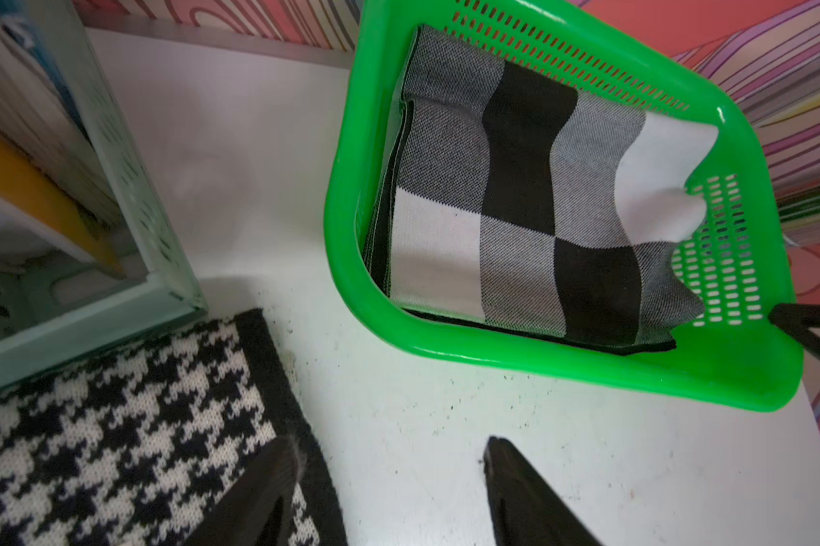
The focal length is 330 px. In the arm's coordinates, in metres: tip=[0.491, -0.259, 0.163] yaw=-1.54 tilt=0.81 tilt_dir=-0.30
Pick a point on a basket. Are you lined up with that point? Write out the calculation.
Basket: pixel (734, 361)
Going straight down, the gripper lands at: (322, 409)
Offset right in the picture ≈ 0.334 m
Offset up in the picture ≈ 0.029 m
Picture right, in the arm's axes = (cos(yaw), sin(yaw)) = (cos(-1.54), sin(-1.54)) = (0.031, -1.000)
Picture up, in the arm's axes = (-sin(yaw), cos(yaw)) = (1.000, 0.031)
Move = offset right × picture right + offset up × picture up = 0.334 × (0.031, -1.000) + 0.029 × (1.000, 0.031) = (0.039, -0.333) m
New position = tip + move = (0.491, -0.259) + (0.039, -0.333) = (0.530, -0.592) m
Distance to move = √(0.039² + (-0.333)²) = 0.335 m
Lined up (within 0.02 m)? 0.335 ≥ 0.02, so no
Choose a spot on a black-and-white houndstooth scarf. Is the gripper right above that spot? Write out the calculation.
Black-and-white houndstooth scarf: pixel (534, 216)
Going straight down, the gripper lands at: (322, 409)
Offset right in the picture ≈ 0.173 m
Offset up in the picture ≈ 0.147 m
Picture right, in the arm's axes = (cos(yaw), sin(yaw)) = (cos(-1.54), sin(-1.54)) = (0.031, -1.000)
Picture up, in the arm's axes = (-sin(yaw), cos(yaw)) = (1.000, 0.031)
Move = offset right × picture right + offset up × picture up = 0.173 × (0.031, -1.000) + 0.147 × (1.000, 0.031) = (0.152, -0.168) m
New position = tip + move = (0.491, -0.259) + (0.152, -0.168) = (0.643, -0.427) m
Distance to move = √(0.152² + (-0.168)²) = 0.227 m
Lined up (within 0.02 m)? 0.227 ≥ 0.02, so no
